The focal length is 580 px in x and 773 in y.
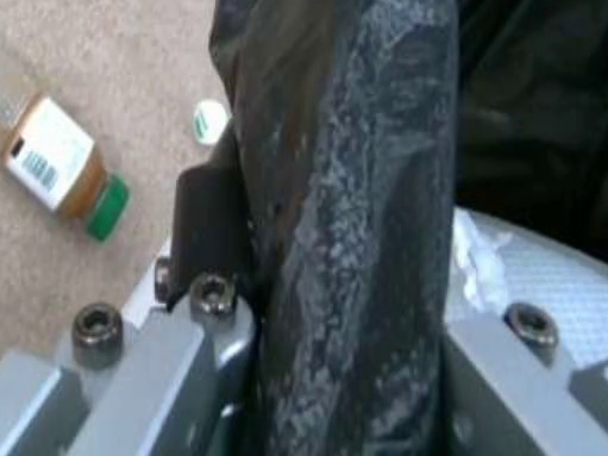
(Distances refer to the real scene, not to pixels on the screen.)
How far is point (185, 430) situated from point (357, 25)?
0.052 m

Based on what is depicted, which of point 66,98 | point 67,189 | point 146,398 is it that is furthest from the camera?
point 66,98

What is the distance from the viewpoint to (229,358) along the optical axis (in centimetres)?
9.0

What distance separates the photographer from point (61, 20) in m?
0.497

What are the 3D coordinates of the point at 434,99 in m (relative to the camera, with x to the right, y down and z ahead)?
(0.020, -0.015, 0.093)

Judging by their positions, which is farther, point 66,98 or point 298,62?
point 66,98

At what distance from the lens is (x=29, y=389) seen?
0.074 meters

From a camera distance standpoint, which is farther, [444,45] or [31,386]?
[444,45]

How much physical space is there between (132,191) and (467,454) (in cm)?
44.5

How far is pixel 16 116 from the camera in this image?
1.278ft

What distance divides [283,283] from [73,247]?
391 millimetres

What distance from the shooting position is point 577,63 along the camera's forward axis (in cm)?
20.1

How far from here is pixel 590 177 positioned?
8.80 inches

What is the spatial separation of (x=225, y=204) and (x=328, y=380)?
0.038 m

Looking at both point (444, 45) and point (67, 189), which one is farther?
point (67, 189)

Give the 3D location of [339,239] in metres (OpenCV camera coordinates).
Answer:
(0.005, 0.001, 0.088)

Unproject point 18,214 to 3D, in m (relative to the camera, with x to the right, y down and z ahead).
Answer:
(-0.215, -0.006, 0.414)

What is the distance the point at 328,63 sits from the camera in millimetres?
92

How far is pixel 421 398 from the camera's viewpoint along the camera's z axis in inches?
3.36

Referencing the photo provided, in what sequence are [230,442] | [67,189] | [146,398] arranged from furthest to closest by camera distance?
[67,189] > [230,442] > [146,398]

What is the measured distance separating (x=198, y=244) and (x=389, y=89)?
4.0cm

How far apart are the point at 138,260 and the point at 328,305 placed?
418 millimetres

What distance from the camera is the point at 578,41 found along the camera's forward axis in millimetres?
197
